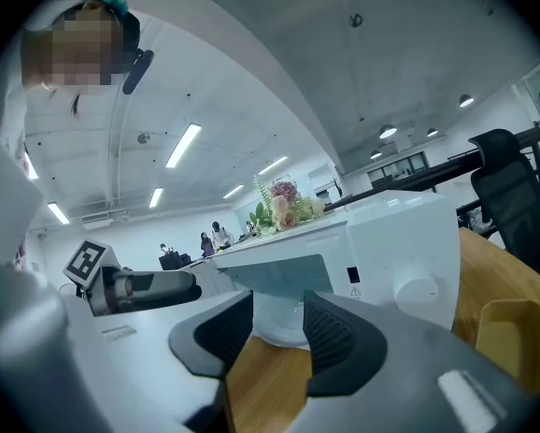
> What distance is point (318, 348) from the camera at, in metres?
The depth is 0.07 meters.
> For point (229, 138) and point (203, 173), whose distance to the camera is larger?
Probably point (203, 173).
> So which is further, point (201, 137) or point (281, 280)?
point (201, 137)
